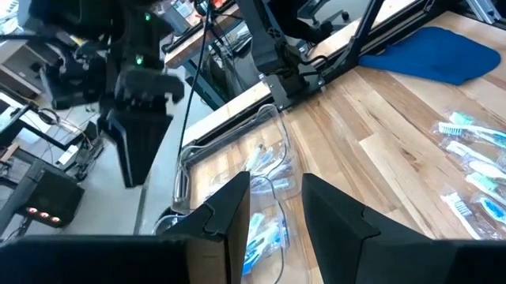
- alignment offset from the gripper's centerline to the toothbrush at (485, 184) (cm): right: 29.4, down: 10.9
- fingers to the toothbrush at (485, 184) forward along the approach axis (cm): 20.0
